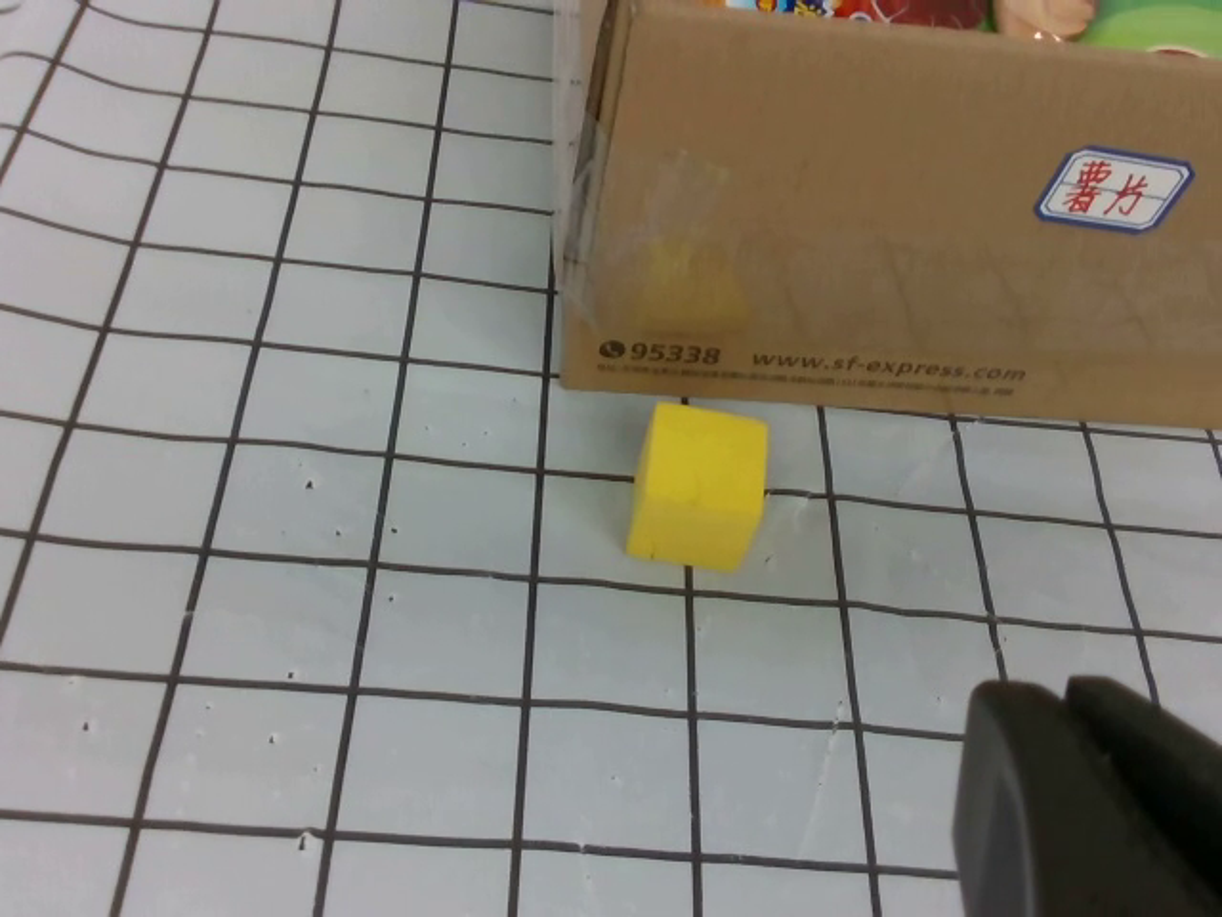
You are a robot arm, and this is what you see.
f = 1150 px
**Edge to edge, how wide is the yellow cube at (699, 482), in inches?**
I'd put it at 1.5 inches.

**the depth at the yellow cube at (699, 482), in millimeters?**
About 341 millimeters.

